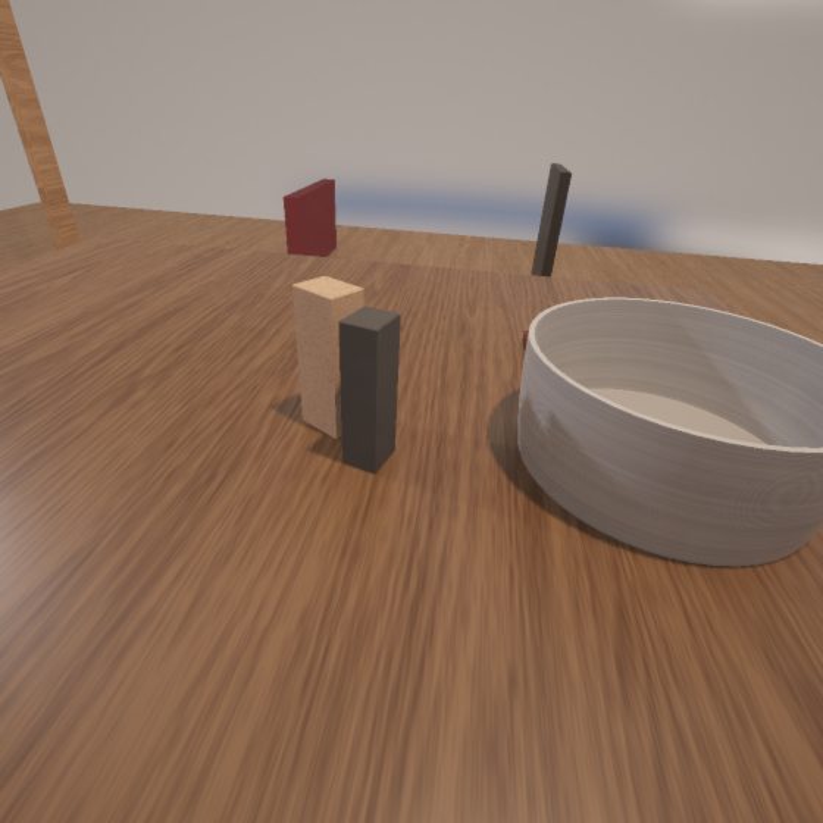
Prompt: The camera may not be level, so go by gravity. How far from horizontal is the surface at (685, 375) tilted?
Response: 84 degrees

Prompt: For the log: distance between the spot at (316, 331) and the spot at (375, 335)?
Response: 2.9 in

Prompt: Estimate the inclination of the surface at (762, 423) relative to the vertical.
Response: 7 degrees

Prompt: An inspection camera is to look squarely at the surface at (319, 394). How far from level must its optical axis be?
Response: 0 degrees

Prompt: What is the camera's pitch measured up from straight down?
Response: 58 degrees

